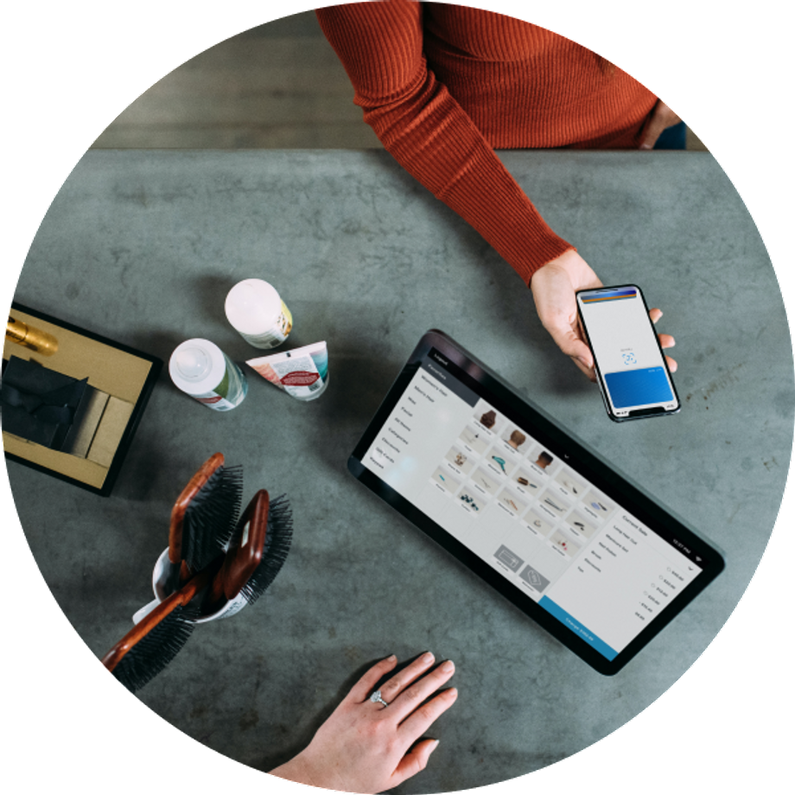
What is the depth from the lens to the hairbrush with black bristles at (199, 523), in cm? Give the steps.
Edge pixels: (223, 459), (166, 589)
True span across the view ≈ 19.1 cm
Apparent span = sqrt((223 - 166)^2 + (589 - 459)^2) = 142 px
Focal length ≈ 540 px
Distance = focal length * true span / apparent span = 540 * 19.1 / 142 = 72.6 cm
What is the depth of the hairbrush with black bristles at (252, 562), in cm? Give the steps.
Edge pixels: (281, 495), (227, 617)
True span across the view ≈ 18.3 cm
Apparent span = sqrt((281 - 227)^2 + (617 - 495)^2) = 133 px
Distance = focal length * true span / apparent span = 540 * 18.3 / 133 = 74.3 cm
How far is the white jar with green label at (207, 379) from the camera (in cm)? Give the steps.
Edge pixels: (173, 350), (244, 398)
True span across the view ≈ 11.6 cm
Apparent span = sqrt((244 - 173)^2 + (398 - 350)^2) = 86 px
Distance = focal length * true span / apparent span = 540 * 11.6 / 86 = 72.8 cm
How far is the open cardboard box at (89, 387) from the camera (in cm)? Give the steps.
Edge pixels: (0, 371), (137, 426)
True span across the view ≈ 23.9 cm
Apparent span = sqrt((137 - 0)^2 + (426 - 371)^2) = 148 px
Distance = focal length * true span / apparent span = 540 * 23.9 / 148 = 87.2 cm
